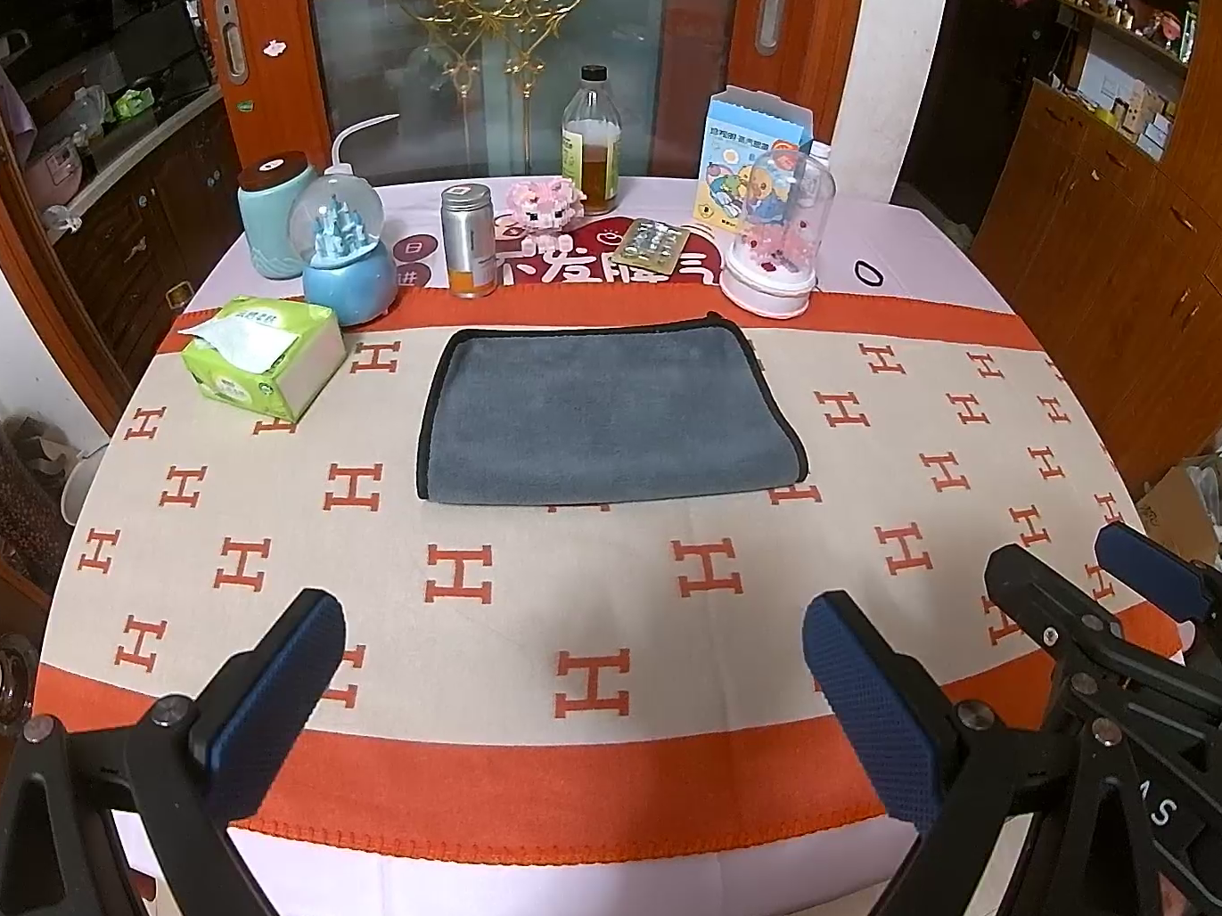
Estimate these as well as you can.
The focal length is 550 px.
To get the green tissue box at (263, 357) centred in the shot as soon as possible, should the camera turn right or left?

Left.

Dragging the mouse pointer from the snow globe to the bottle at (590, 144) in this image, which way would it move, right or left?

Right.

If the photo were cut vertically halfway between the snow globe and the bottle at (590, 144), would the snow globe be on the left or right piece?

Left.

